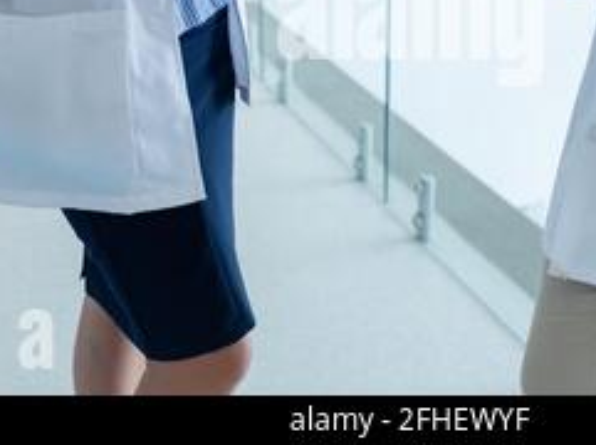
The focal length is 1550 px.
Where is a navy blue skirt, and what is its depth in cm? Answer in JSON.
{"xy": [179, 243], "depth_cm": 181.3}
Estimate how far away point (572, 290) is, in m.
1.76
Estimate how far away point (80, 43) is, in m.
1.69
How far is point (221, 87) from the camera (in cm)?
193.8
